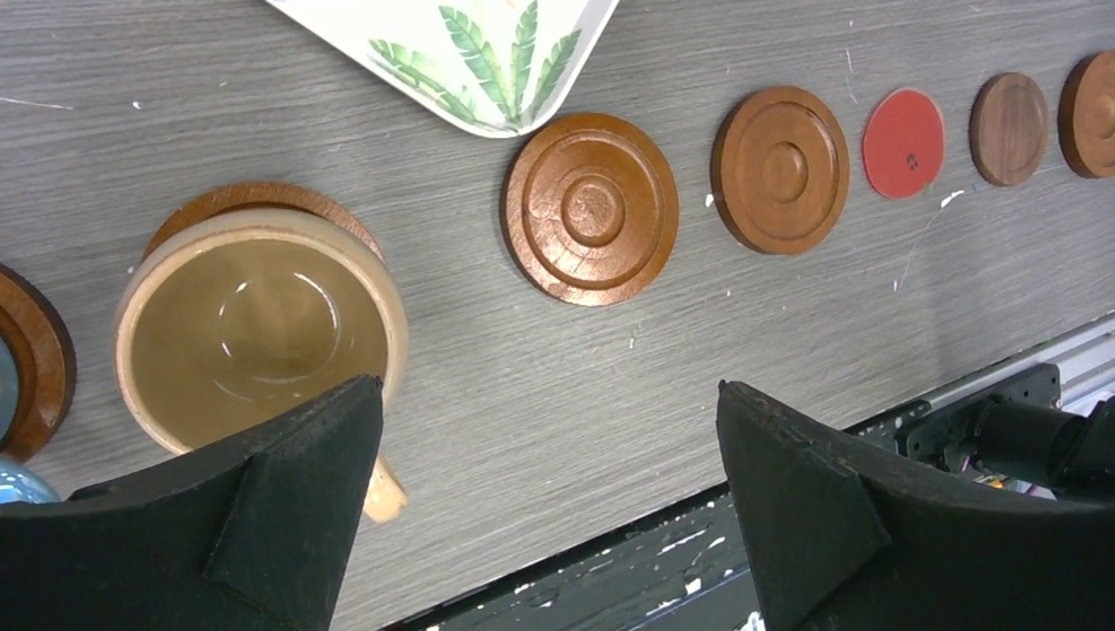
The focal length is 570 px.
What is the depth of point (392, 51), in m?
0.281
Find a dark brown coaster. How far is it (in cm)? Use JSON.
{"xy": [1009, 130], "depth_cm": 45.8}
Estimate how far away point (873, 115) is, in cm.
40.9
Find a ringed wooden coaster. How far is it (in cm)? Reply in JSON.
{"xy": [591, 200], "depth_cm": 32.6}
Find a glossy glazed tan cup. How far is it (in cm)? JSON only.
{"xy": [260, 316], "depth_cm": 26.2}
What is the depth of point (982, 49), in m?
0.446
